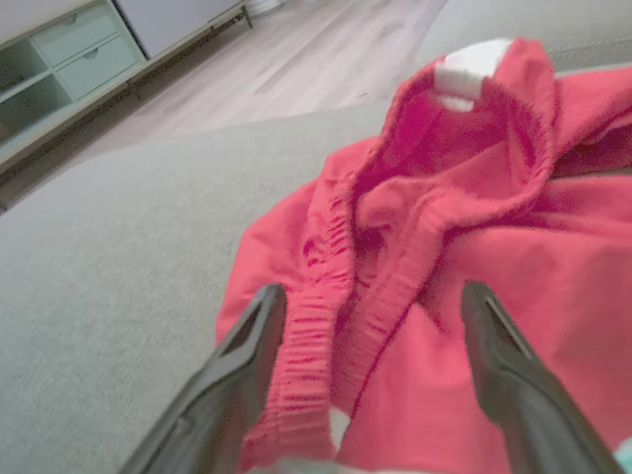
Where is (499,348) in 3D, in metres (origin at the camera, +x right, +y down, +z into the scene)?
(0.035, 0.021, 0.078)

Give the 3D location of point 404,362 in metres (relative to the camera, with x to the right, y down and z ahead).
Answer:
(0.029, 0.042, 0.138)

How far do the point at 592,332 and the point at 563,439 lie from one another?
2.38 inches

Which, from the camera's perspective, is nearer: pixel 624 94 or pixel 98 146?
pixel 624 94

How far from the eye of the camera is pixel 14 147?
6.018 feet

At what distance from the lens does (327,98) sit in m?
1.498

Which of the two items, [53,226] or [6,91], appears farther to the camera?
[6,91]

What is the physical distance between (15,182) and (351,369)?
2352 millimetres

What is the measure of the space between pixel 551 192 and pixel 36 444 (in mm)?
251

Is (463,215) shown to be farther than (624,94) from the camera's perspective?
No

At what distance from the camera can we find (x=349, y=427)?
0.446 feet

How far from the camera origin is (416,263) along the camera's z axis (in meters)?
0.152

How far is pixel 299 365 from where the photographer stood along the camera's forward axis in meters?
0.131

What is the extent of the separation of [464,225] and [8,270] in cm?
37.1

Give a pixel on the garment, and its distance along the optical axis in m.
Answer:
(592,261), 0.108 m

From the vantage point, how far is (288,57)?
207.9 cm

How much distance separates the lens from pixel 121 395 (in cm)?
20.6

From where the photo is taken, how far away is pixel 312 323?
0.469ft
